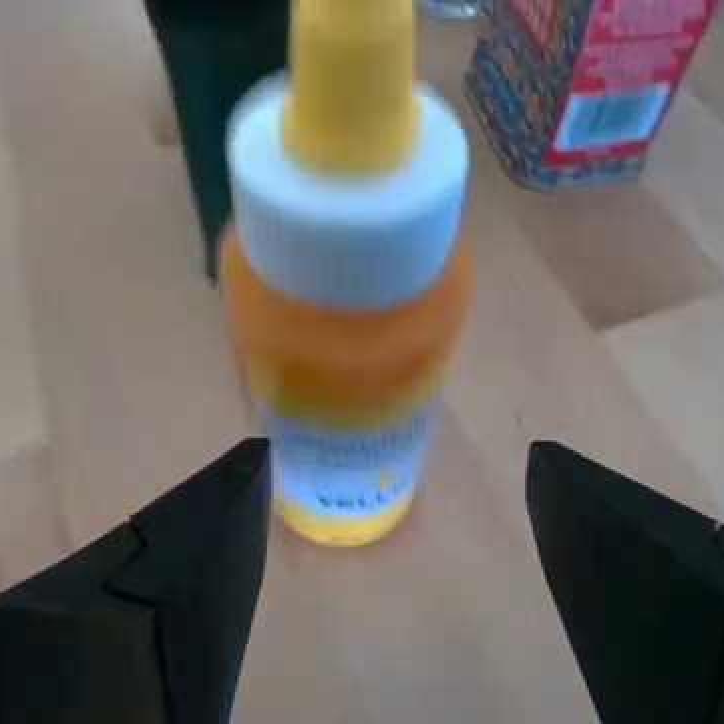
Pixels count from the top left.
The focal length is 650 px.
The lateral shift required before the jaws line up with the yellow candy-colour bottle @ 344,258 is 0.4 inches left.
